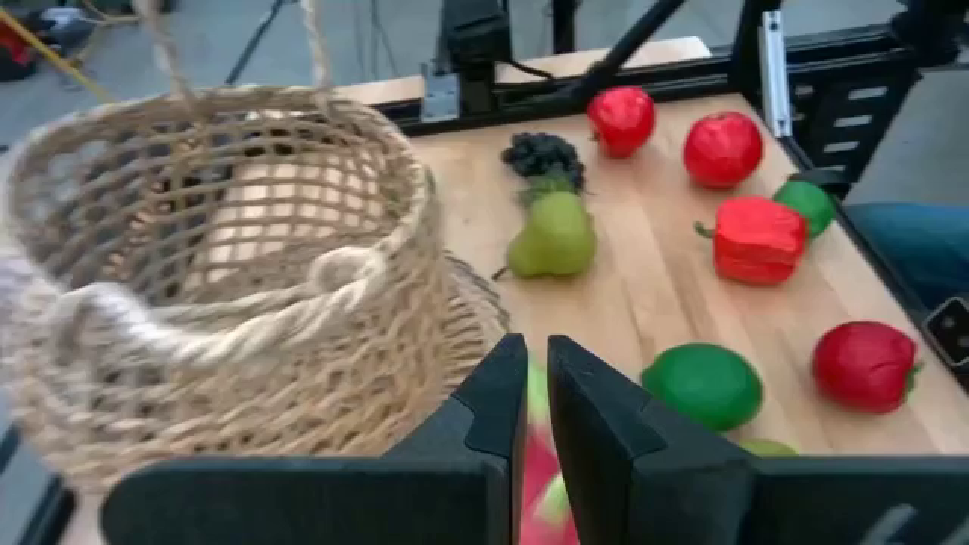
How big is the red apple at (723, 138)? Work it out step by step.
Actual span ≈ 8.2 cm
Edge pixels: (723, 112), (723, 188)
Span in the image = 188 - 112 = 76 px
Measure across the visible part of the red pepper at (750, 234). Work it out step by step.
Actual span ≈ 7.6 cm
Edge pixels: (740, 279), (760, 198)
Span in the image = sqrt((760 - 740)^2 + (279 - 198)^2) = 83 px
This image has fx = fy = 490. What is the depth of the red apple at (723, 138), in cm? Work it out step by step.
Distance from the camera = focal length * actual span / span in the image = 490 * 8.2 / 76 = 52.9 cm
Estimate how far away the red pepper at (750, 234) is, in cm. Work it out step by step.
Distance from the camera = focal length * actual span / span in the image = 490 * 7.6 / 83 = 44.9 cm
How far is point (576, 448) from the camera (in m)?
0.081
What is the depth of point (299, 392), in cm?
27.5
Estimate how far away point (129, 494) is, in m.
0.035
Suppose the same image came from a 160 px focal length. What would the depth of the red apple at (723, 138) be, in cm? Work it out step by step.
Distance from the camera = focal length * actual span / span in the image = 160 * 8.2 / 76 = 17.3 cm
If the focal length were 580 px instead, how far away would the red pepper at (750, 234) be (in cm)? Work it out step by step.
Distance from the camera = focal length * actual span / span in the image = 580 * 7.6 / 83 = 53.1 cm
